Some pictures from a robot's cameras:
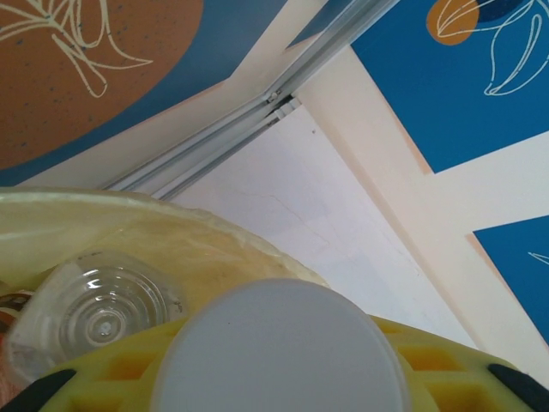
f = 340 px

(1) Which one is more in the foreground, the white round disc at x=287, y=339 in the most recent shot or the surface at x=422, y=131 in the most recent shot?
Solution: the white round disc at x=287, y=339 in the most recent shot
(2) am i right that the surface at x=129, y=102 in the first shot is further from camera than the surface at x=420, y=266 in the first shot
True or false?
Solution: false
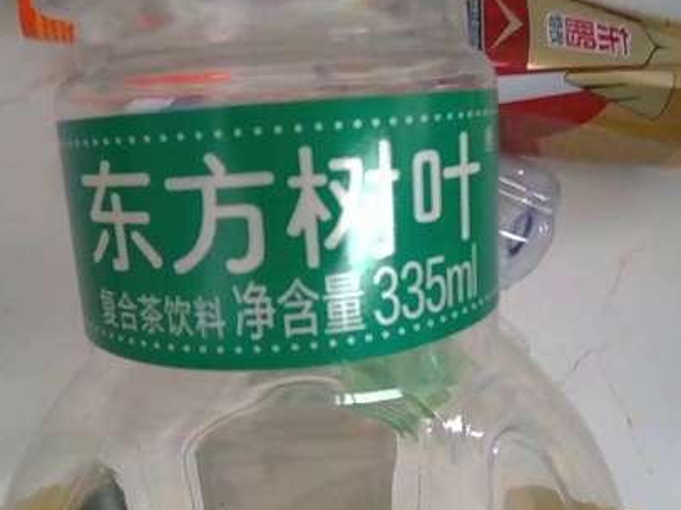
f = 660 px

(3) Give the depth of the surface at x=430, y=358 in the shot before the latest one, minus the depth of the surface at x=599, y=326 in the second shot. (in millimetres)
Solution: -239 millimetres
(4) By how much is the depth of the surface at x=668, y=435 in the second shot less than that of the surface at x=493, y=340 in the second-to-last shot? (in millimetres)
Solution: 382 millimetres
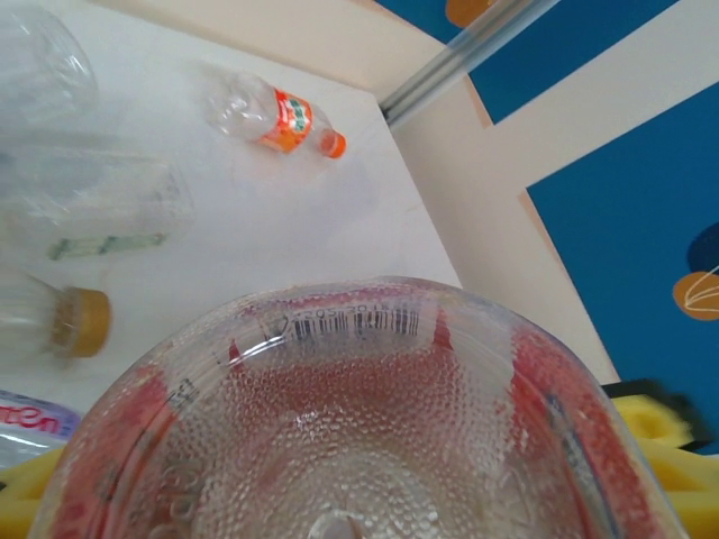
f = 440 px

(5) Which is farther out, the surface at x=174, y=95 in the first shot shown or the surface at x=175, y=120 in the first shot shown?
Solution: the surface at x=175, y=120 in the first shot shown
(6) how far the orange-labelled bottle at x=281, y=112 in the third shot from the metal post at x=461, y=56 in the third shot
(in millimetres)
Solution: 386 millimetres
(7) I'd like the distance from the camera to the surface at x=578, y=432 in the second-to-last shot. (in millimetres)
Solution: 286 millimetres
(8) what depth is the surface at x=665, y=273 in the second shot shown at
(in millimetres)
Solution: 325 millimetres
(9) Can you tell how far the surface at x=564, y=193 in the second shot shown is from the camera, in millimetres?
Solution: 325 millimetres
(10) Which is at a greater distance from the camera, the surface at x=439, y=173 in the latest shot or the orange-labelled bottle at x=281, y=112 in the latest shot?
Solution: the surface at x=439, y=173 in the latest shot
